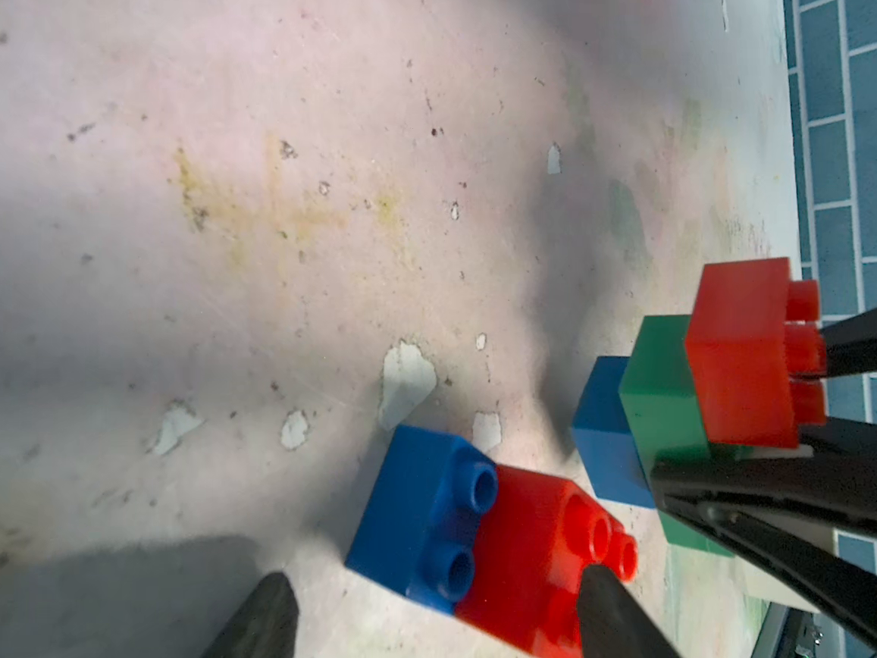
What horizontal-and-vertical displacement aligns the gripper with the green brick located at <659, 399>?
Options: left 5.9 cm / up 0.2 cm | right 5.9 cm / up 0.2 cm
right 5.9 cm / up 0.2 cm
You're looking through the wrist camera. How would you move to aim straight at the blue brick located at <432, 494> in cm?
Left 0.0 cm / up 0.7 cm.
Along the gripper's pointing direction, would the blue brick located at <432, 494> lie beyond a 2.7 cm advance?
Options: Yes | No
No
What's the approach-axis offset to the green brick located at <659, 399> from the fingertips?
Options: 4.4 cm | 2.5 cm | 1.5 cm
4.4 cm
